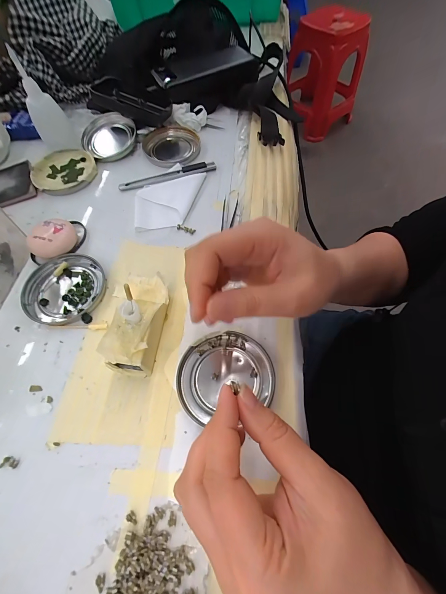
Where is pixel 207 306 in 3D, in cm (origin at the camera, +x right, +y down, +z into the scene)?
(-0.9, 0.6, 15.1)

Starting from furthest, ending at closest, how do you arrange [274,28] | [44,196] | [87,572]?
[274,28], [44,196], [87,572]

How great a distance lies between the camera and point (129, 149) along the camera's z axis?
0.367 meters

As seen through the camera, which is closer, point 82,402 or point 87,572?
point 87,572

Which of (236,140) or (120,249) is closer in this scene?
(120,249)

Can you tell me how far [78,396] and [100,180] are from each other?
0.271 m

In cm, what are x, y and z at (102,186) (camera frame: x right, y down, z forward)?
(-15.7, -14.4, 34.5)

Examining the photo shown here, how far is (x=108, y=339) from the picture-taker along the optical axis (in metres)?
0.208

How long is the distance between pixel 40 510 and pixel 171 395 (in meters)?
0.117

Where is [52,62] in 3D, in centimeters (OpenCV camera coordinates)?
(-25.3, -34.9, 39.4)

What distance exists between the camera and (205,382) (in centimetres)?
22.8

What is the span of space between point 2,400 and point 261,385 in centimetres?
22.0

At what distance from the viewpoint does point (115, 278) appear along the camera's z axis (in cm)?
27.9

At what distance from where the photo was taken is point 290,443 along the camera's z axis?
0.137 meters

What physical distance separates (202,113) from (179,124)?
38 millimetres

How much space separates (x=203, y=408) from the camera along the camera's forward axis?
0.709 ft

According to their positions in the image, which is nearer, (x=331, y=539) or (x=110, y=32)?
(x=331, y=539)

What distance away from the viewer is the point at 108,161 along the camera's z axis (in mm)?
363

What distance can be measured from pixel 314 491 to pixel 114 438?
154 millimetres

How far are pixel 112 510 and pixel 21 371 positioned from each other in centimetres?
14.0

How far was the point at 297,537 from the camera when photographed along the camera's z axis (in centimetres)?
11.7

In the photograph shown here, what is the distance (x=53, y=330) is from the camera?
0.252 metres

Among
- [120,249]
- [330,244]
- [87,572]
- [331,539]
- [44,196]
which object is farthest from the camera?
[330,244]
